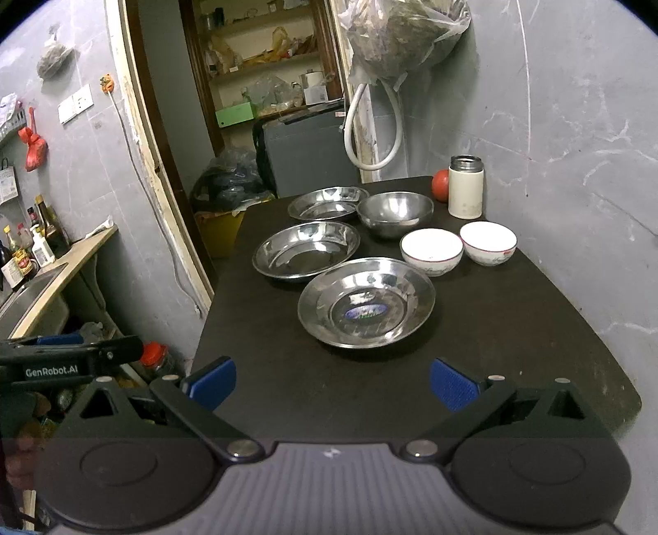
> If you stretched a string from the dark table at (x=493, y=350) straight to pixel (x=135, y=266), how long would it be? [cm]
122.8 cm.
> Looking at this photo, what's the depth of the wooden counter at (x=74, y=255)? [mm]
786 mm.
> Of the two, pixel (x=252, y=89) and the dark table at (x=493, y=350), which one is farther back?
Pixel (x=252, y=89).
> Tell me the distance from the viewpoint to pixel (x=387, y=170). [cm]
94.7 cm.
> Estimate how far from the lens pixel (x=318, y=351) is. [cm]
32.5 cm.
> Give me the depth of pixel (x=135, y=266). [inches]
40.7 in.
